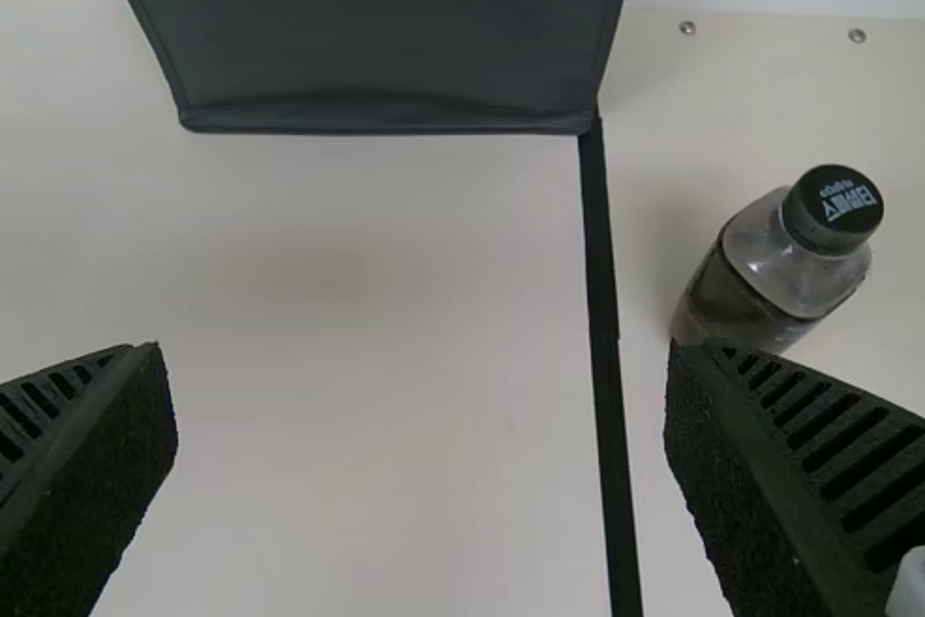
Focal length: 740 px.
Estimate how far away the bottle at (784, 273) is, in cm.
36.2
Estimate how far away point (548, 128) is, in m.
0.533
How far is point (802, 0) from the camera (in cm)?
59.2
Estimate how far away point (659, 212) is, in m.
0.515
